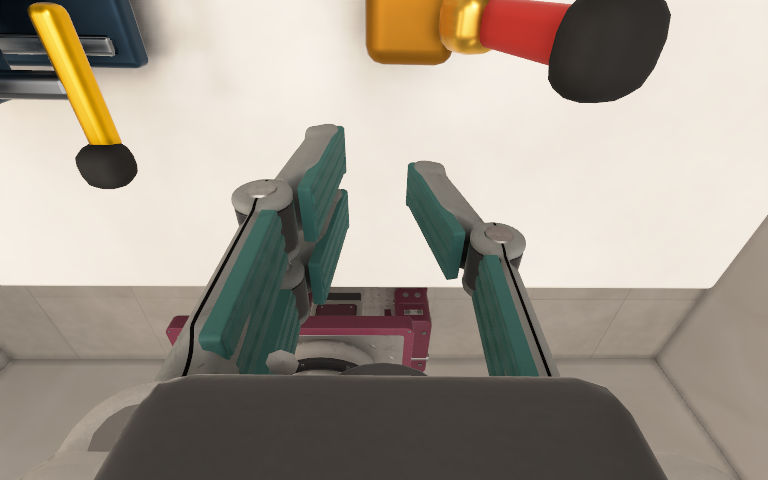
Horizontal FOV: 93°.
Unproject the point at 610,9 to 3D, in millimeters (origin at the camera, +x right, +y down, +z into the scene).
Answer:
(62, -63, 99)

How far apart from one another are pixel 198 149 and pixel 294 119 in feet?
0.294

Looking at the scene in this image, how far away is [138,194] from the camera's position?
338 millimetres

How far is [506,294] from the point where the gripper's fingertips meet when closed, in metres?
0.063

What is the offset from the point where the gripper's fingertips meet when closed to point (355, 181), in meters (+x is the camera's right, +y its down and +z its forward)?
(-0.025, -0.040, 0.202)

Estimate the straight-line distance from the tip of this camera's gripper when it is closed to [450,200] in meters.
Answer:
0.028

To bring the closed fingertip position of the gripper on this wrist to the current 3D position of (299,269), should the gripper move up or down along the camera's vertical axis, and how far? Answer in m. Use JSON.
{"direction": "down", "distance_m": 0.022}

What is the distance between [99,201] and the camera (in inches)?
13.47

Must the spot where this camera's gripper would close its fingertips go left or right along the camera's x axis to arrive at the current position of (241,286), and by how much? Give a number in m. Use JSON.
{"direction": "left", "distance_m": 0.025}

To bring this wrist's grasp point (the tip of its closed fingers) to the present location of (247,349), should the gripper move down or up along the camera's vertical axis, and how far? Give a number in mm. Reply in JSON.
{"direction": "down", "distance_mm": 33}

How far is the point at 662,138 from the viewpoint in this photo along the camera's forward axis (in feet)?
1.035

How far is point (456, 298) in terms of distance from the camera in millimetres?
1684

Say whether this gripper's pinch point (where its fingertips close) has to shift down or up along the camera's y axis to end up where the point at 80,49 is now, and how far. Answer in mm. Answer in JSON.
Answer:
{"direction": "up", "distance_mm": 84}

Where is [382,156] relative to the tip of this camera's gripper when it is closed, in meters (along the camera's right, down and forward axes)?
(-0.001, -0.060, 0.189)

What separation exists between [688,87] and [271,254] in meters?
0.363

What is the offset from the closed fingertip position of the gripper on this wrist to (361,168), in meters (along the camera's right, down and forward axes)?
(-0.019, -0.051, 0.195)

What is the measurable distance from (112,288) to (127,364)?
1.708 feet

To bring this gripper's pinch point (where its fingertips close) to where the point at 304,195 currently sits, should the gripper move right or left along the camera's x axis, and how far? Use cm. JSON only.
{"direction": "left", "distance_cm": 2.0}

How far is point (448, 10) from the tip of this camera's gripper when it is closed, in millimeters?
103

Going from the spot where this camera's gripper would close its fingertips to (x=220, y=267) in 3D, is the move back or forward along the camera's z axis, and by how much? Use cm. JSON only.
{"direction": "back", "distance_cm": 6.3}
